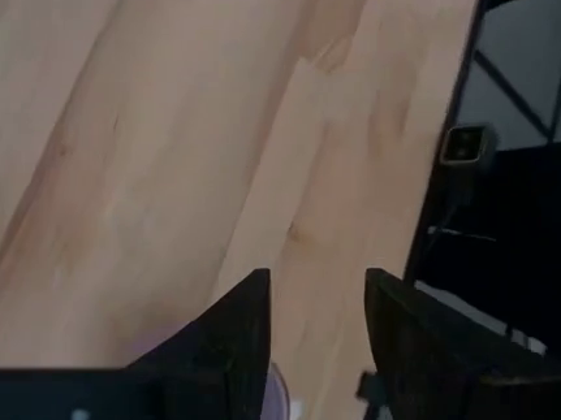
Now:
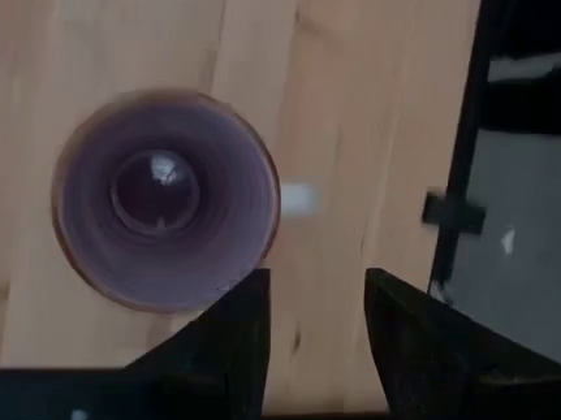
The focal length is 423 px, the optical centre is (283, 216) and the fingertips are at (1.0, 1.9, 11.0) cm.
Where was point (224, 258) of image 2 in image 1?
out of view
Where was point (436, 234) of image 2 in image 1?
[365, 406]
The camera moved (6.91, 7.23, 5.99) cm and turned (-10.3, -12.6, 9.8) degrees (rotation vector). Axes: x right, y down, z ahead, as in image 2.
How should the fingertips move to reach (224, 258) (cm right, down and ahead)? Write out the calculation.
Same point in image 1: out of view, so can't triangulate
Estimated depth ≈ 17.0 cm
Right of the camera = (x - centre x) × depth / focal length = (224 - 283) × 17.0 / 423 = -2.4 cm
Down from the camera = (y - centre y) × depth / focal length = (258 - 216) × 17.0 / 423 = 1.7 cm
Offset = (right, down, depth) - fingertips = (-2.4, 1.7, 17.0) - (1.0, 1.9, 11.0) = (-3.4, -0.2, 6.0) cm
If I closed now, would that point be between the fingertips? no
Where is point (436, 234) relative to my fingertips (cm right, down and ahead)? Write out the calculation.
Same point in image 1: (365, 406)
Lens distortion: small
Corrected for the turn = (365, 406) rotated by (10.3, 12.6, -9.8) degrees = (485, 307)
Shift in y = 307 - 234 = 73 px
Pixels from centre = 307 - 216 = 91 px
Depth = (focal length × move down - pixels from centre × move ahead) / shift = (423 × 7.23 - 91 × 5.99) / 73 = (3058.29 - 545.09) / 73 = 2513.2 / 73 = 34.4 cm
Right of the camera = (x - centre x) × depth / focal length = (436 - 283) × 34.4 / 423 = 12.4 cm
Down from the camera = (y - centre y) × depth / focal length = (234 - 216) × 34.4 / 423 = 1.5 cm
Offset = (right, down, depth) - fingertips = (12.4, 1.5, 34.4) - (1.0, 1.9, 11.0) = (11.4, -0.4, 23.4) cm
If I closed now, would that point be between the fingertips? no
